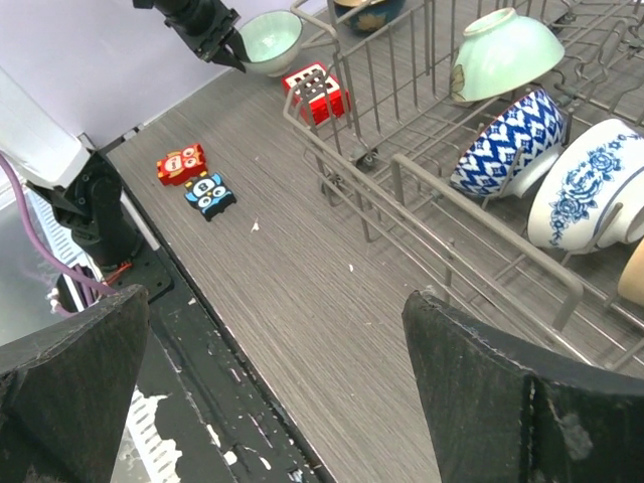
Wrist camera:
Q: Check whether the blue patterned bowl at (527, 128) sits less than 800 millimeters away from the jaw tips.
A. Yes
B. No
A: A. Yes
